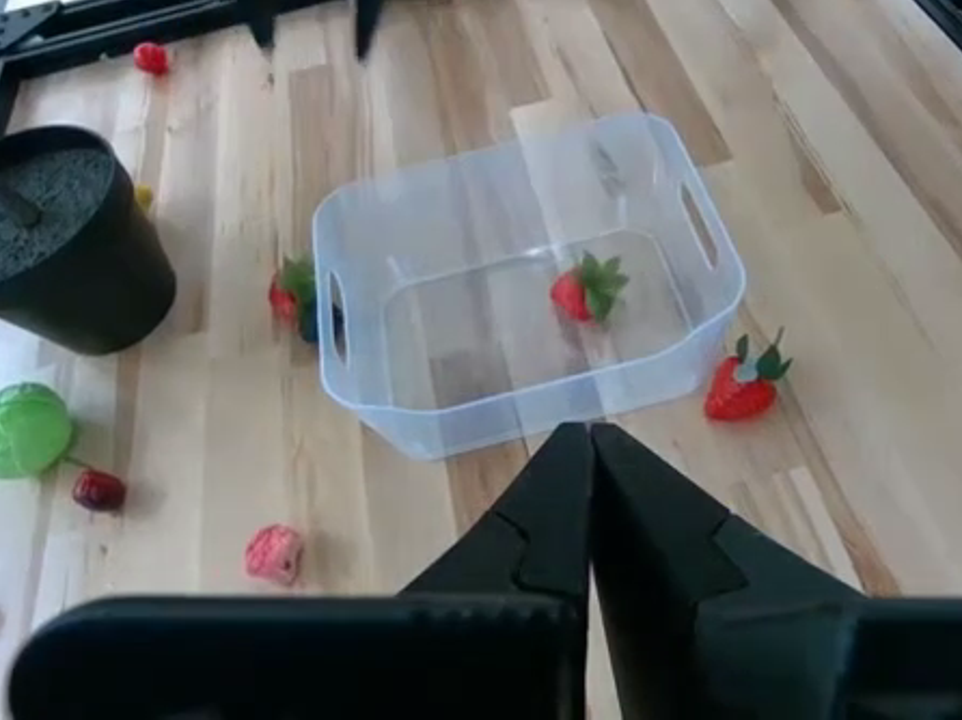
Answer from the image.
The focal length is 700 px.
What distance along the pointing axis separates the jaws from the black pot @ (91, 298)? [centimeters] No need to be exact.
27 centimeters.

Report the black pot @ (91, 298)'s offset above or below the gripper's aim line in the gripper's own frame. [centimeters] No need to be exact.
Down: 5 centimeters.

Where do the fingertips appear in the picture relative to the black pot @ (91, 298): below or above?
Below.

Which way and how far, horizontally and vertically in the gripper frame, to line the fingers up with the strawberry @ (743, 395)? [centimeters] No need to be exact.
Right: 9 centimeters, down: 9 centimeters.

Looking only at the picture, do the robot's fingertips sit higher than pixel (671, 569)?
Yes.

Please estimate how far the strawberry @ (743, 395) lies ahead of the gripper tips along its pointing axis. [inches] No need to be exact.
9 inches.

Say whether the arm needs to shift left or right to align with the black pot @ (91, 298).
Left.

